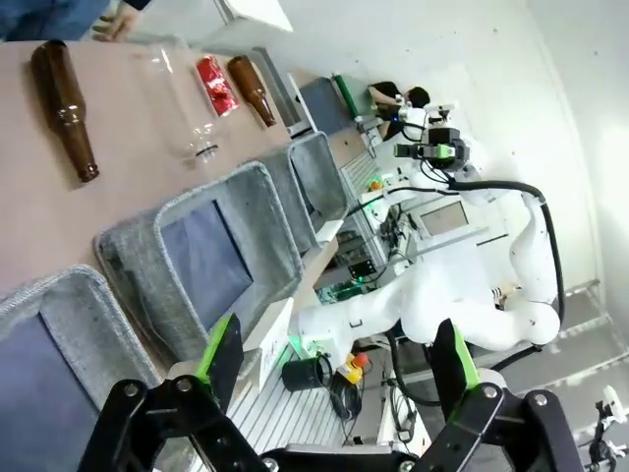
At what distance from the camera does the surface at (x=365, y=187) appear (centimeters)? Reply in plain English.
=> The distance from the camera to the surface at (x=365, y=187) is 224.2 centimeters.
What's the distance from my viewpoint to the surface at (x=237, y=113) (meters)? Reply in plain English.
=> Seen from the camera, the surface at (x=237, y=113) lies at a depth of 0.771 meters.
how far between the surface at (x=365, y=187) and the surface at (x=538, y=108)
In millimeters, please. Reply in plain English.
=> The straight-line distance between the surface at (x=365, y=187) and the surface at (x=538, y=108) is 1876 millimeters.
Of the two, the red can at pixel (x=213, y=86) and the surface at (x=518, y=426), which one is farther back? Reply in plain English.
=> Between the red can at pixel (x=213, y=86) and the surface at (x=518, y=426), the one lying at greater depth is the red can at pixel (x=213, y=86).
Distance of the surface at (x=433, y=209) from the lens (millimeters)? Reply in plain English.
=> Along the camera's viewing axis, the surface at (x=433, y=209) is 2673 millimeters out.
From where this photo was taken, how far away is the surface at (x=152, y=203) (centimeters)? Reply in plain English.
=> From where the picture was taken, the surface at (x=152, y=203) is about 47.8 centimeters away.
